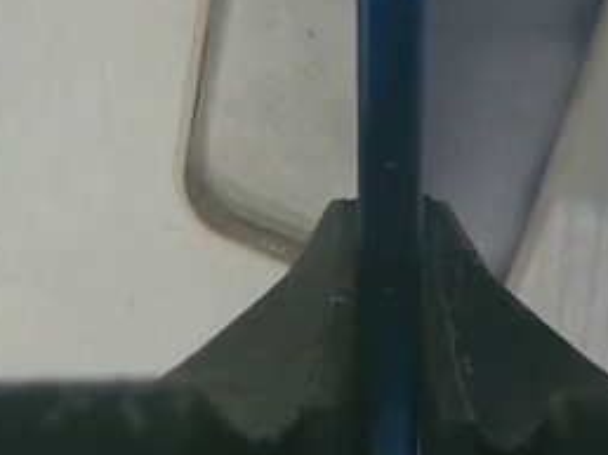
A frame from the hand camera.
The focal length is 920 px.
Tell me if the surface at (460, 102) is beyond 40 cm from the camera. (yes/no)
No.
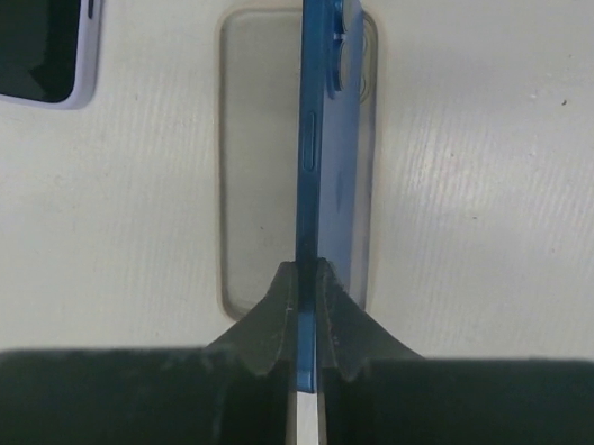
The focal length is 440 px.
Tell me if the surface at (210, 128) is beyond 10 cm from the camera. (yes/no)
Yes.
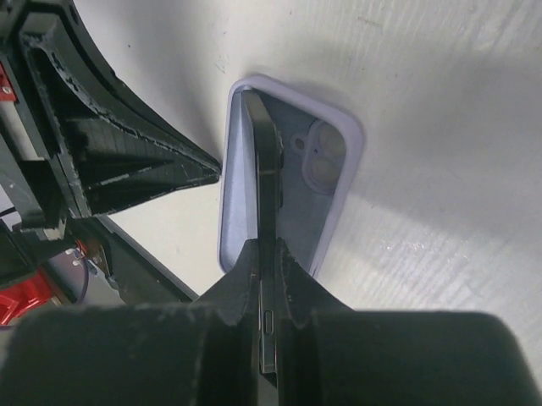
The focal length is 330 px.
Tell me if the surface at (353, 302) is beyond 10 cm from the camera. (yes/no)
Yes.
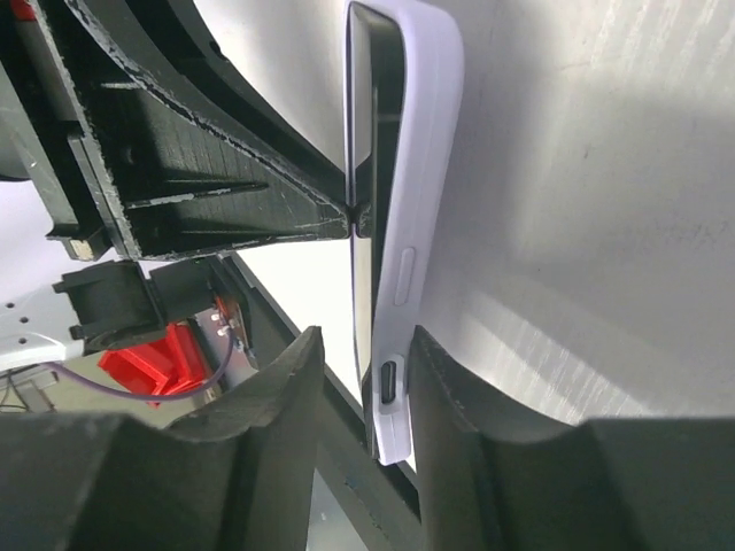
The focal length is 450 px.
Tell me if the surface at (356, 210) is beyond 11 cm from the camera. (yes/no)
Yes.
